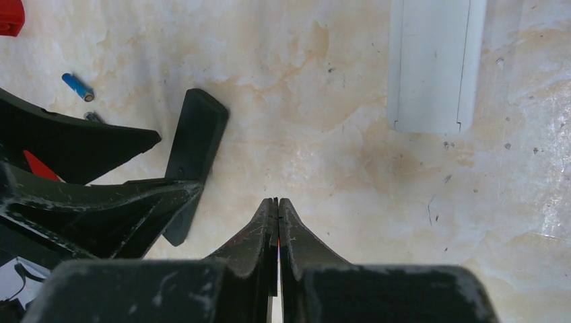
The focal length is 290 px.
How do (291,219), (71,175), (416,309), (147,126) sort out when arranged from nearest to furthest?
(416,309), (291,219), (71,175), (147,126)

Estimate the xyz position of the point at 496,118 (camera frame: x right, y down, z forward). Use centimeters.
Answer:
(9.7, -2.1, 13.2)

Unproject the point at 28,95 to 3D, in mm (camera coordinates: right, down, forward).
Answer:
(-342, -91, 383)

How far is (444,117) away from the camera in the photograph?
12.5 cm

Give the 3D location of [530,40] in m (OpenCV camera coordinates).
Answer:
(0.102, -0.051, 0.119)

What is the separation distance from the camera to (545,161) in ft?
0.42

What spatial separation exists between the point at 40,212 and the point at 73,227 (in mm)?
24

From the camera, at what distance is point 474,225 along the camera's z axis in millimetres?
149

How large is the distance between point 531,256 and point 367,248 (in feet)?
0.27

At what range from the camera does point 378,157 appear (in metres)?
0.17

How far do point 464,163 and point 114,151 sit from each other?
24.3 centimetres

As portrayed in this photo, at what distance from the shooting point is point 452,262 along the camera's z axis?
0.526 feet

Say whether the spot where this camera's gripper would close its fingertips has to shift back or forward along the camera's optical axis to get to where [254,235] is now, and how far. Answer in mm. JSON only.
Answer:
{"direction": "back", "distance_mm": 56}

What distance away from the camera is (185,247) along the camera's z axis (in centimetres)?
29.0

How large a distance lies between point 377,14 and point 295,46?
0.05 m

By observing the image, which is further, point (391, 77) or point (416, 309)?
point (391, 77)

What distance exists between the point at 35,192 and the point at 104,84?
0.643 feet

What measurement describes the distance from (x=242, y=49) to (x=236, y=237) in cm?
14.2

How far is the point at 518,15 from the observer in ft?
0.39

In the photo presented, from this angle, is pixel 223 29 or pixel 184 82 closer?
pixel 223 29

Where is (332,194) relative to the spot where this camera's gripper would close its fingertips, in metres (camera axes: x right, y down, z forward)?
(0.034, 0.000, 0.039)

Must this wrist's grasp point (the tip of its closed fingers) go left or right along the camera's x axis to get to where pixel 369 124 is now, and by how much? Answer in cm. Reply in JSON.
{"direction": "right", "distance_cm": 5.1}

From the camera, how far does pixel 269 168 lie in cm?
20.8

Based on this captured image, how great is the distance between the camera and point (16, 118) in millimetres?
175

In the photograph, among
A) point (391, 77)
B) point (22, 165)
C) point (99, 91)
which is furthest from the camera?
point (99, 91)

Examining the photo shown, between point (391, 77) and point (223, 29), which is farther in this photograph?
point (223, 29)

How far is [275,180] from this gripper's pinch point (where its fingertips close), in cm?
6.0
